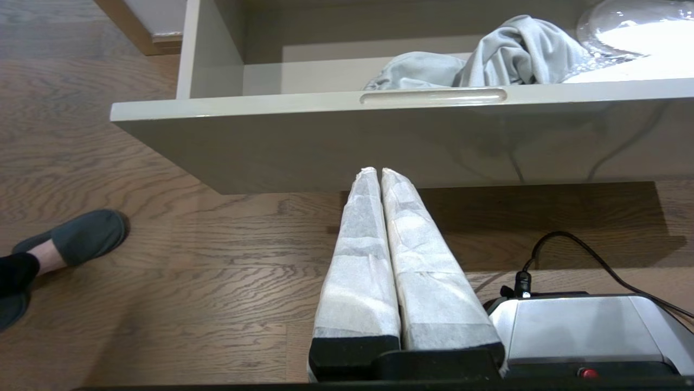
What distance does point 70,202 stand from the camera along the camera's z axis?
0.955 metres

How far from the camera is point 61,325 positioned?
0.864m

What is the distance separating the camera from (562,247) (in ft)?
2.788

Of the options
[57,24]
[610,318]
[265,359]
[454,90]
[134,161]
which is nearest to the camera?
[454,90]

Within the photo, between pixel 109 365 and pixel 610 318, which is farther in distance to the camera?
pixel 109 365

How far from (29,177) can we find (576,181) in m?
1.297

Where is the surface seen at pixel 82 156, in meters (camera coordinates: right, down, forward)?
(-0.741, -0.128, 0.991)

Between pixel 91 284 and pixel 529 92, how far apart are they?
3.401 feet

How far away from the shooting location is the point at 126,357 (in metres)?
0.833

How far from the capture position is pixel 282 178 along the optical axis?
0.443m

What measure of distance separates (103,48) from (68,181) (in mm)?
435

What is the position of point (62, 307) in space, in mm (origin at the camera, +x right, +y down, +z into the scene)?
(-704, 263, 877)

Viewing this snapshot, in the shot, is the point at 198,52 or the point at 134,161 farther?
the point at 134,161

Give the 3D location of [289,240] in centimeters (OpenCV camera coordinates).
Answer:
(-14.2, 9.7, 89.1)

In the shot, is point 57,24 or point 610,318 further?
point 57,24

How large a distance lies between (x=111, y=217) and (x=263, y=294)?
0.449 m

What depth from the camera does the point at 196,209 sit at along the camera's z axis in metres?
0.926

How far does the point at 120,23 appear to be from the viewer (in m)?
0.988

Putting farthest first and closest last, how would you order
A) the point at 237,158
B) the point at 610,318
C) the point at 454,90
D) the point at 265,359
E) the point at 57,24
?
the point at 57,24 > the point at 265,359 > the point at 610,318 > the point at 237,158 > the point at 454,90

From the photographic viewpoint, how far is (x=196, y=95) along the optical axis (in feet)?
1.274

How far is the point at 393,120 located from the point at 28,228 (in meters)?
1.100

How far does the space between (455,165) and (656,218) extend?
776 millimetres

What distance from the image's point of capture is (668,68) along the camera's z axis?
1.573ft
